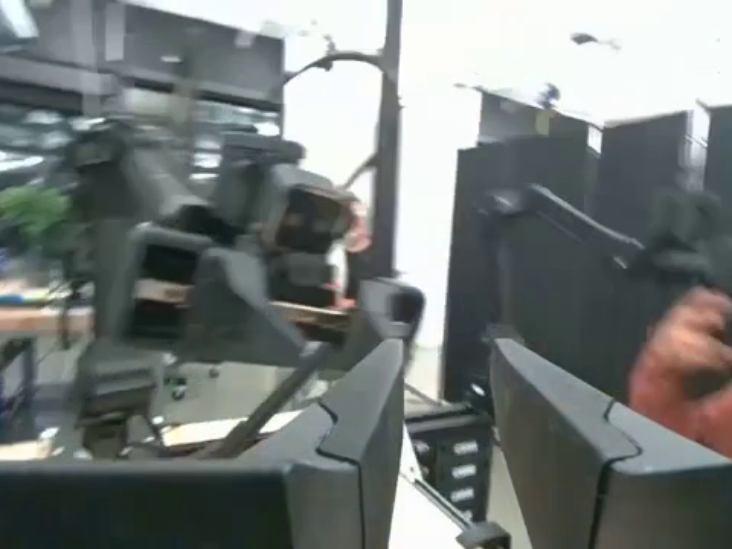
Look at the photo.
Operator: Could you figure out which of pixel (336,197) and pixel (630,89) is farther away?
Robot: Probably pixel (630,89).
Operator: the depth at pixel (636,52) (meters)?
Robot: It's roughly 3.10 m from the lens.
Operator: Can you measure pixel (336,197) to pixel (630,89) (meters)?
Robot: About 3.57 m apart.
